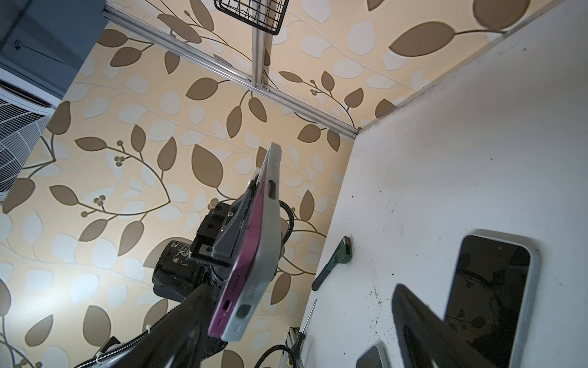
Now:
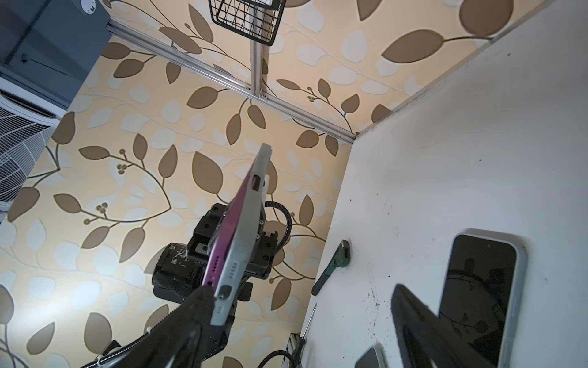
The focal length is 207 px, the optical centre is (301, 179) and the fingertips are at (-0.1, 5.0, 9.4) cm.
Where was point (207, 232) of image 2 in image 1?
[211, 233]
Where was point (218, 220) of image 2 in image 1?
[222, 221]
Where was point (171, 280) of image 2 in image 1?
[172, 279]
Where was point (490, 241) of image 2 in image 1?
[501, 243]
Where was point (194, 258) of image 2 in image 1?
[197, 259]
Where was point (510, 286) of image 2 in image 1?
[523, 290]
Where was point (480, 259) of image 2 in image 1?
[490, 261]
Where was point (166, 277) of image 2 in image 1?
[167, 276]
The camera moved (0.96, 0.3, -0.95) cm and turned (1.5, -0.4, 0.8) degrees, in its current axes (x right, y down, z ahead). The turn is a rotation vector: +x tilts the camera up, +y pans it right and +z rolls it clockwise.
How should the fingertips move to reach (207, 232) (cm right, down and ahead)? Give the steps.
Match in image 1: (211, 233)
Lens distortion: small
With the camera's turn undone = (211, 233) rotated by (-1.5, 0.4, -0.8) degrees = (213, 240)
Shift in y = 240 − 232 = 8 px, too small to triangulate
Estimated depth ≈ 25.2 cm
Right of the camera ≈ -11.5 cm
Down from the camera ≈ 6.1 cm
Offset = (right, down, depth) − fingertips = (-11.5, 6.1, 25.2) − (-0.1, 5.0, 9.4) = (-11.4, 1.1, 15.8) cm
Between the fingers? no
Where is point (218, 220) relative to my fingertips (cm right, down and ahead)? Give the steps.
Match in image 1: (222, 221)
Lens distortion: small
With the camera's turn undone = (222, 221) rotated by (-1.5, 0.4, -0.8) degrees = (224, 228)
Shift in y = 228 − 220 = 8 px, too small to triangulate
Estimated depth ≈ 26.5 cm
Right of the camera ≈ -10.7 cm
Down from the camera ≈ 5.0 cm
Offset = (right, down, depth) − fingertips = (-10.7, 5.0, 26.5) − (-0.1, 5.0, 9.4) = (-10.6, 0.0, 17.1) cm
Between the fingers? no
